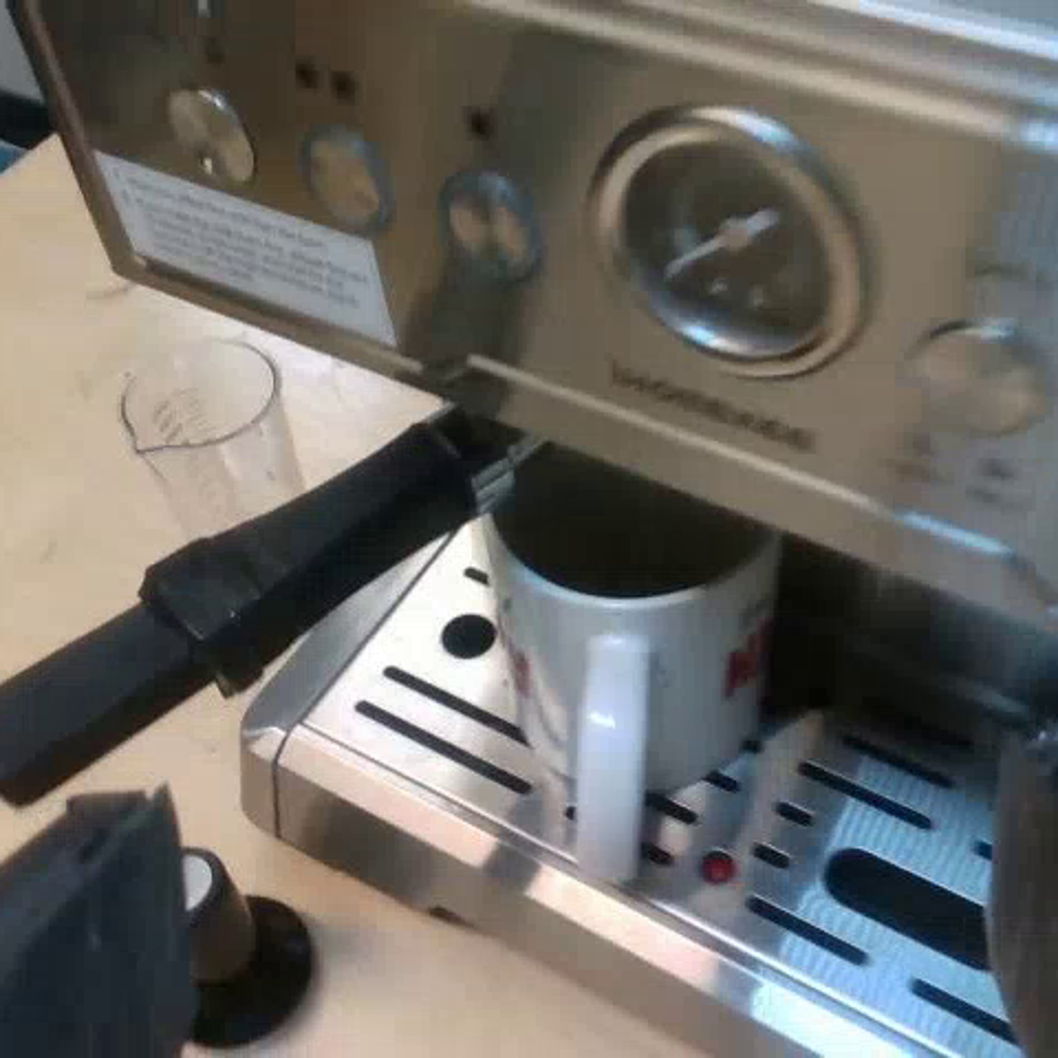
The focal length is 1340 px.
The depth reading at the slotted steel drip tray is 42 centimetres.
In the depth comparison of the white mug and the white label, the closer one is the white label.
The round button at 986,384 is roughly 2 centimetres across.
